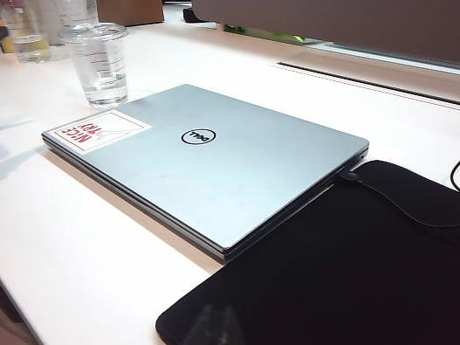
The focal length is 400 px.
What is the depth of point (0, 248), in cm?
33.9
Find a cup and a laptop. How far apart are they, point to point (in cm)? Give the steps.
Cup: pixel (93, 44), depth ≈ 55.2 cm
Laptop: pixel (220, 166), depth ≈ 40.7 cm
Offset in the image plane ≈ 25.3 cm
Depth offset = 55.2 - 40.7 = 14.5 cm
Distance = √(offset in the image plane² + depth offset²) = √(25.3² + 14.5²) = 29.2 cm
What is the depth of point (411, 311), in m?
0.261
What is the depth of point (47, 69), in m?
0.790
